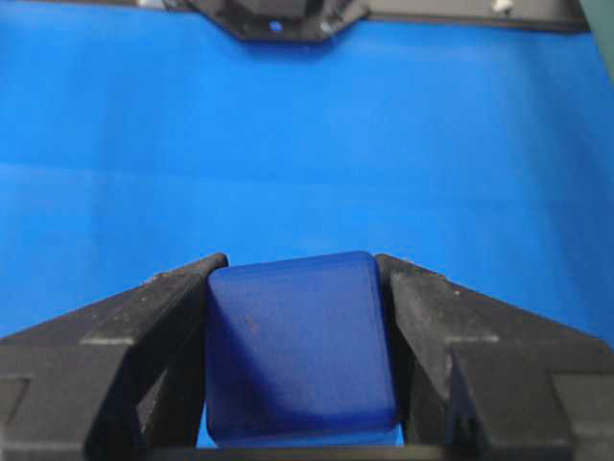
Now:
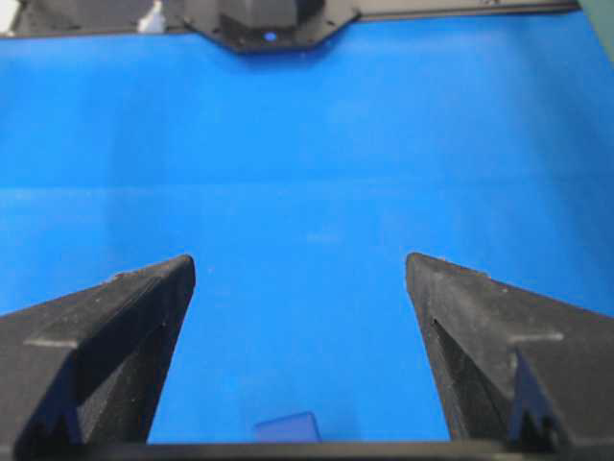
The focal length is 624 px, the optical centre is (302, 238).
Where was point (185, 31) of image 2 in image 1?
[187, 10]
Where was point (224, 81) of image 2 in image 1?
[224, 68]
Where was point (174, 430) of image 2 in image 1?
hidden
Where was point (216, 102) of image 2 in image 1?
[214, 90]
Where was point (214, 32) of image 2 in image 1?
[217, 14]
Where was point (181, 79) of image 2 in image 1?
[180, 61]
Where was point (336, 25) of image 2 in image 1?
[344, 21]
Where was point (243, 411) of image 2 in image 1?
hidden
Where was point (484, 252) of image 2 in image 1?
[473, 278]
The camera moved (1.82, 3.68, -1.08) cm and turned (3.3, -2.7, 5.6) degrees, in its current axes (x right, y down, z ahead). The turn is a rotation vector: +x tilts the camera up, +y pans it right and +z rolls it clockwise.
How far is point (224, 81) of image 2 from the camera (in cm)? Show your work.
In image 1: (224, 68)
Lens distortion: small
Without the rotation = (224, 68) rotated by (-3.3, 2.7, -5.6) degrees = (240, 114)
Disparity in y = 114 - 81 = 33 px
Pixels from centre = 114 - 238 = -124 px
Depth = (focal length × move down - pixels from centre × move ahead) / disparity = (624 × 3.68 - (-124) × (-1.08)) / 33 = (2296.32 - 133.92) / 33 = 2162.4 / 33 = 65.5 cm
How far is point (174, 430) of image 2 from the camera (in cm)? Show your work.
In image 1: hidden, so can't triangulate
Estimated depth ≈ 43.1 cm
